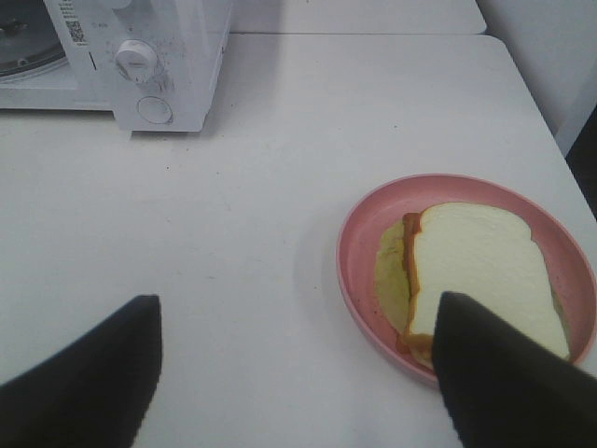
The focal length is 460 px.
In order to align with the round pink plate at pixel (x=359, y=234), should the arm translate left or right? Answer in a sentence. The round pink plate at pixel (x=359, y=234) lies to the gripper's right.
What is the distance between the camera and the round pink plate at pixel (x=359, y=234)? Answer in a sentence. The photo places the round pink plate at pixel (x=359, y=234) at a depth of 42.4 cm.
